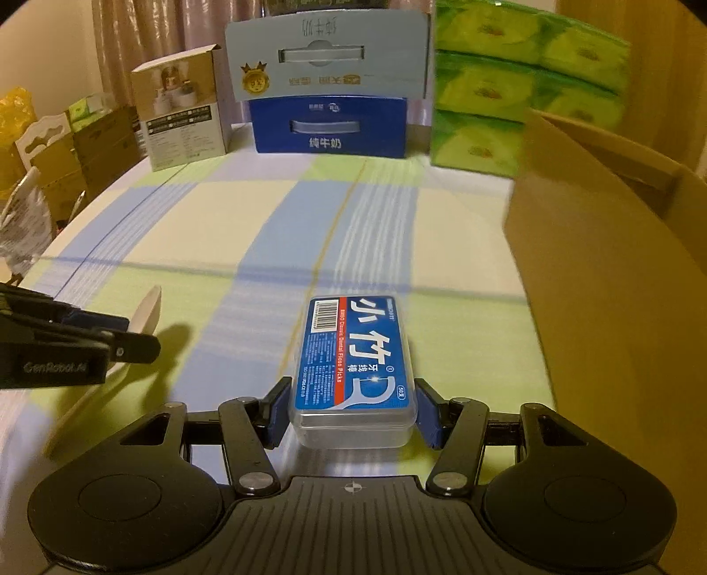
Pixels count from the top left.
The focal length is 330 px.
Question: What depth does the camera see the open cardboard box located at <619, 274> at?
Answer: 11.5 centimeters.

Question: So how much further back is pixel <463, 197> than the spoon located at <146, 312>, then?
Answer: 16.8 centimeters.

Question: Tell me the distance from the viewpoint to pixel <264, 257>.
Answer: 27.8 centimeters.

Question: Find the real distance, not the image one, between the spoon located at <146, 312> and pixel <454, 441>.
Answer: 18.9 centimeters.

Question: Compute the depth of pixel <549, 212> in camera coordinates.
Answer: 19.4 centimeters.

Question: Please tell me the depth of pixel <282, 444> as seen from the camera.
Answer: 16.5 centimeters.

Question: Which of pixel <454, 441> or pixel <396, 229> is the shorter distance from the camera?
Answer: Pixel <454, 441>.

